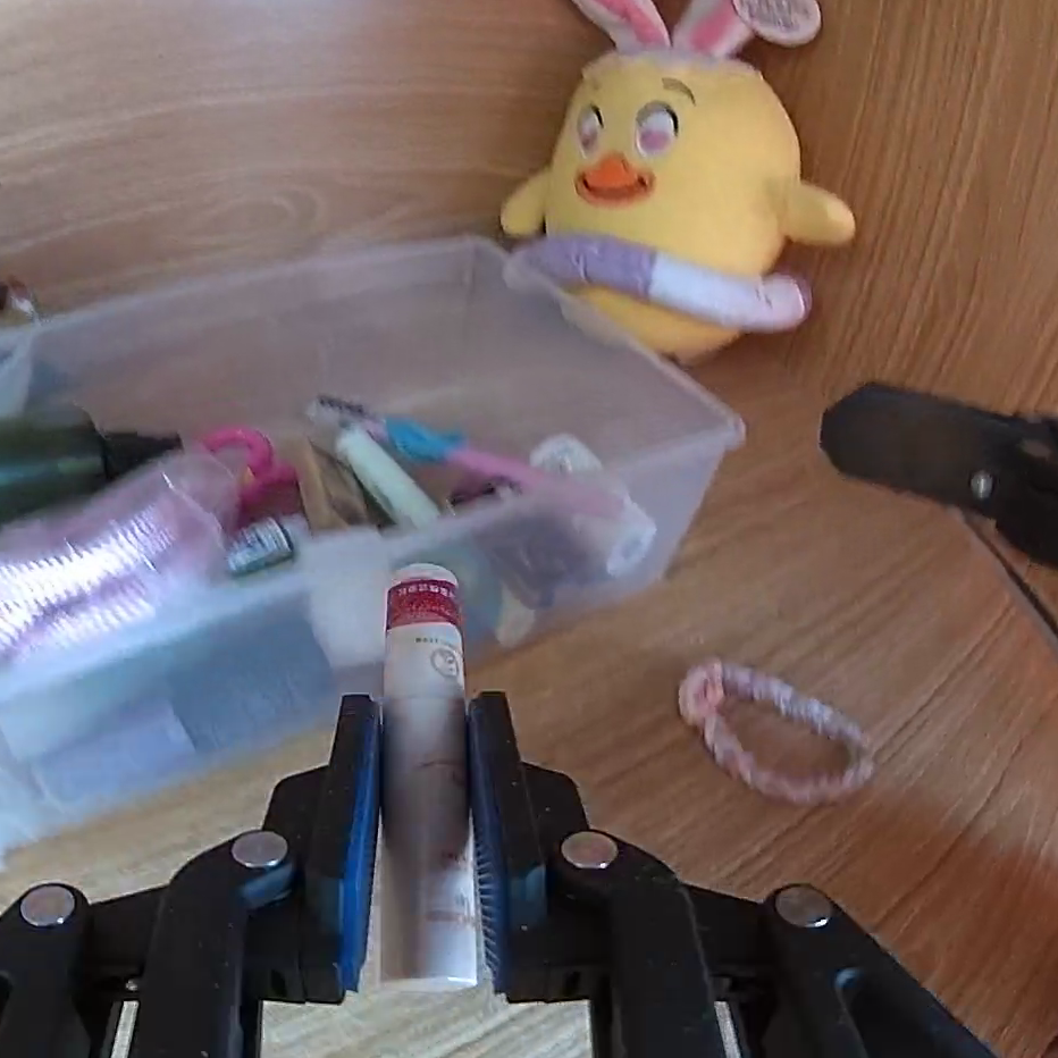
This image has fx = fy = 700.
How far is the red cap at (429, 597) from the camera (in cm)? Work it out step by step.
Physical size: about 1.4 cm
Endpoints: (386, 598), (457, 597)
Size in pixels = sqrt((457 - 386)^2 + (598 - 597)^2) = 71 px
Distance from the camera = focal length * physical size / size in pixels = 700 * 1.4 / 71 = 13.8 cm
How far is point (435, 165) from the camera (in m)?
0.370
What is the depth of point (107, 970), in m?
0.064
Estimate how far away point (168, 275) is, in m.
0.336
